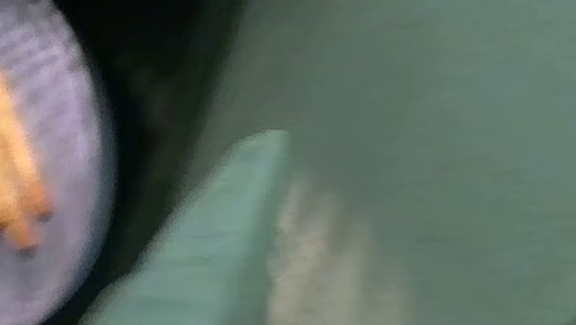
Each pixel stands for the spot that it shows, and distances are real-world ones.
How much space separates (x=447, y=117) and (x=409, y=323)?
0.11 m

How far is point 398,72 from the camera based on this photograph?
311mm

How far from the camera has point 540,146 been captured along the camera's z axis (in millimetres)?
279

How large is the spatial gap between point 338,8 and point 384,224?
119 mm

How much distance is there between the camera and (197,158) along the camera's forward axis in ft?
1.23

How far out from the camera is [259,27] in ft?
1.14

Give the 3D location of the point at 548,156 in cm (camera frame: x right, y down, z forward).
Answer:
(12.8, -0.3, 27.8)

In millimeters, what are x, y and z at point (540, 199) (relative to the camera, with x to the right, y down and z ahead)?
(125, 18, 280)

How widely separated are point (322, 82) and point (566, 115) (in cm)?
13.0

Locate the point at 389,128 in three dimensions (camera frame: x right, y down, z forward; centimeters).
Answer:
(5.5, -1.8, 31.5)

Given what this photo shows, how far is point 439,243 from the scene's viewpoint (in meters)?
0.31

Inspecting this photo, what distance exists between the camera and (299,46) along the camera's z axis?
33.6 cm

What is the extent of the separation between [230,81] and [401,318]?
0.17 metres

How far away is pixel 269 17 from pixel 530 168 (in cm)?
16.5

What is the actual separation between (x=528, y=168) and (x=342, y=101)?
0.346ft

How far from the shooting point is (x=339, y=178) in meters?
0.33

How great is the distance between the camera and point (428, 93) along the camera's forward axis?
0.997 feet

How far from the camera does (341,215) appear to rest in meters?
0.33
